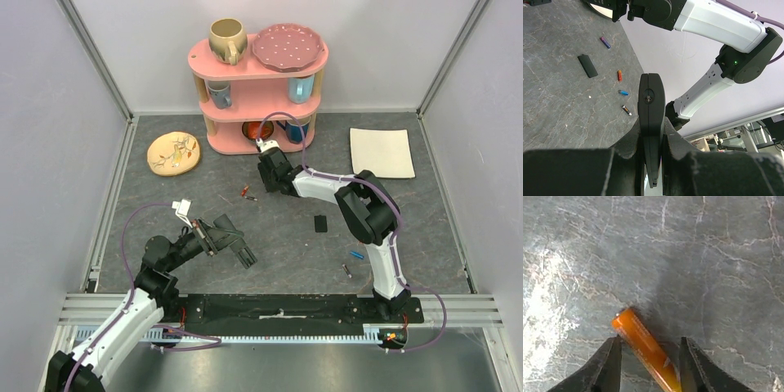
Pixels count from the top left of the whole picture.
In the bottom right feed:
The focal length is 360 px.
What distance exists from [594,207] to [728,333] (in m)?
0.08

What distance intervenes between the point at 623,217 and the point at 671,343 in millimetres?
57

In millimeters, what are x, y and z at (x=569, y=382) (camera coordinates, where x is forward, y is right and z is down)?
(97, -23, 24)

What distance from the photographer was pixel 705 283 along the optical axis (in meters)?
0.15

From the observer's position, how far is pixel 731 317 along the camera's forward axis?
154 mm

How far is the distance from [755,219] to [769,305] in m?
0.04

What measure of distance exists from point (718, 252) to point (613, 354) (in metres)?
0.06

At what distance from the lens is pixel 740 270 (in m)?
0.15

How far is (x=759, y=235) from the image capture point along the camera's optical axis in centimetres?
15.1

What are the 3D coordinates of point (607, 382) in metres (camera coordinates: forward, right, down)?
(0.119, -0.015, 0.029)

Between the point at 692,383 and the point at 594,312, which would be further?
the point at 594,312

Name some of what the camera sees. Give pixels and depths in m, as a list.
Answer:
- orange battery [654,363]: 0.151 m

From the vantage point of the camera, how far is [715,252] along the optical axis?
0.497 ft

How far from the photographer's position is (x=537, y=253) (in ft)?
0.50

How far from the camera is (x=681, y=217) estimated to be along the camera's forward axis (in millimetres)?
150

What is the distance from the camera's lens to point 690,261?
15.2 cm
